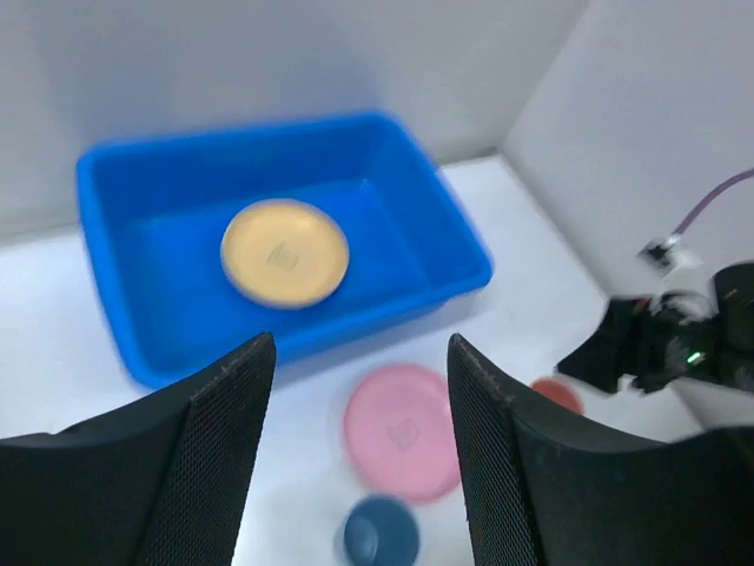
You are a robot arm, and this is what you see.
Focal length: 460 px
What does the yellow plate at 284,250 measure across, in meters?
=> 0.187 m
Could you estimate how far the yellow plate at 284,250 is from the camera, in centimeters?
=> 72.1 cm
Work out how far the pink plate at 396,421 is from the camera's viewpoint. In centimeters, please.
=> 65.5 cm
